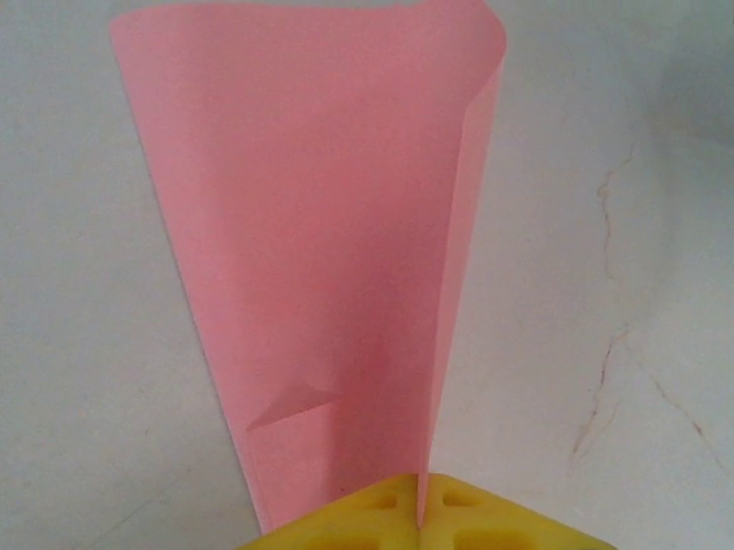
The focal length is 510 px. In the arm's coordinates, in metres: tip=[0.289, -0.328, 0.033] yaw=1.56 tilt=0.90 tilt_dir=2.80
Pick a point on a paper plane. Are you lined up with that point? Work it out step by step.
Paper plane: pixel (322, 235)
Spot straight below the gripper: (390, 504)
Offset right in the image ≈ -0.018 m
Offset up in the image ≈ 0.060 m
Image right, in the arm's axes = (cos(yaw), sin(yaw)) = (cos(1.56), sin(1.56)) = (0.011, 1.000)
Image up, in the arm's axes = (-sin(yaw), cos(yaw)) = (-1.000, 0.011)
Move = offset right × image right + offset up × image up = -0.018 × (0.011, 1.000) + 0.060 × (-1.000, 0.011) = (-0.060, -0.017) m
Target = tip + move = (0.289, -0.328) + (-0.060, -0.017) = (0.229, -0.345) m
Length of the move = √((-0.060)² + (-0.017)²) = 0.062 m
Lined up (within 0.02 m)? 0.062 ≥ 0.02, so no
